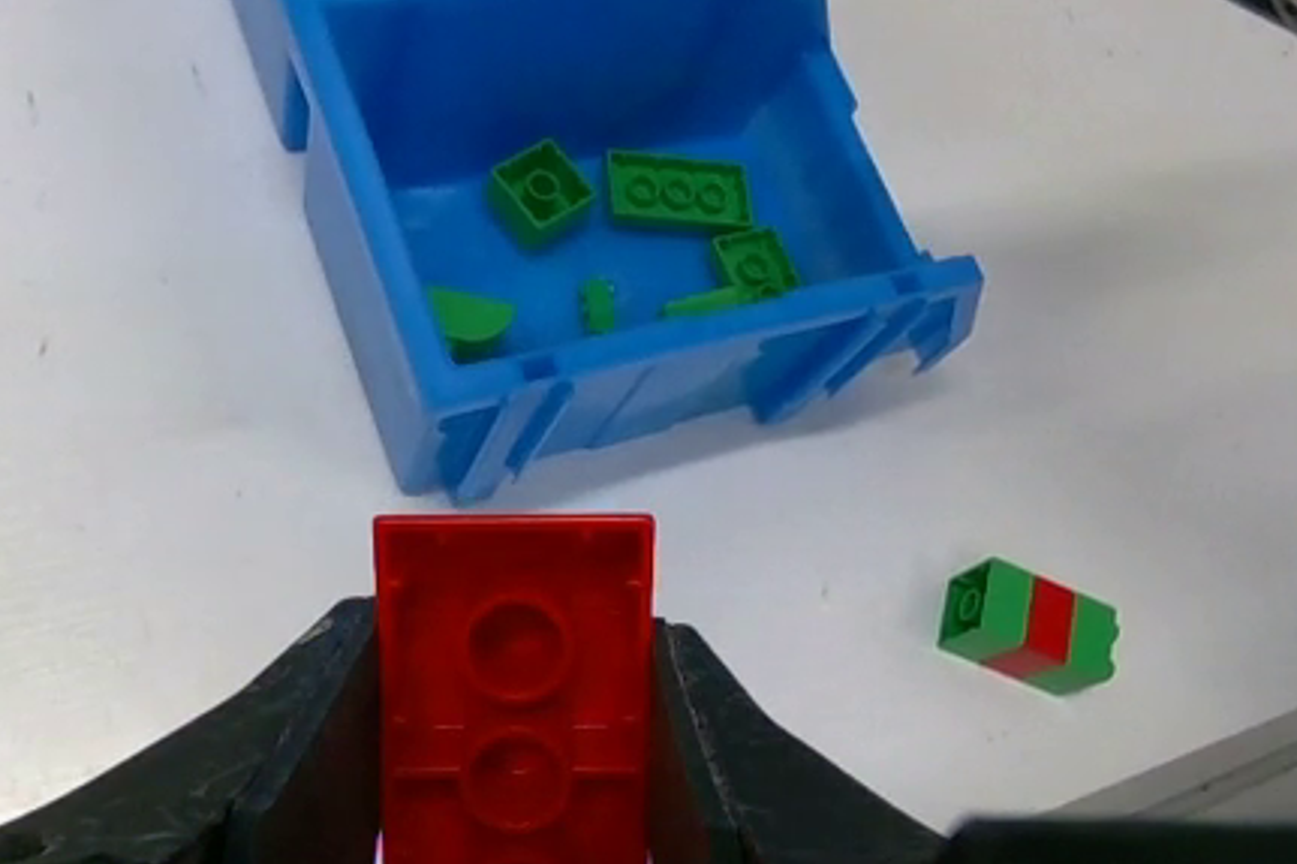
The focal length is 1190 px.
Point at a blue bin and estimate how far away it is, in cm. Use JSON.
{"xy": [669, 37], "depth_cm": 44.9}
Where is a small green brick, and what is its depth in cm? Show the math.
Position in the image: (982, 618)
Opposite edges: (978, 662), (995, 558)
Span in pixels = sqrt((995 - 978)**2 + (662 - 558)**2) = 105 px
True span ~ 4.3 cm
Depth = focal length * true span / span in pixels = 1190 * 4.3 / 105 = 48.7 cm
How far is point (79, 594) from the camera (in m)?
0.393
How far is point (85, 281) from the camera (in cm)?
43.1
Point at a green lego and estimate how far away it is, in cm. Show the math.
Position in the image: (537, 194)
Opposite edges: (500, 221), (573, 166)
Span in pixels = sqrt((573 - 500)**2 + (221 - 166)**2) = 91 px
True span ~ 3.9 cm
Depth = focal length * true span / span in pixels = 1190 * 3.9 / 91 = 51.0 cm
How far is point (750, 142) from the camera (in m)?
0.531
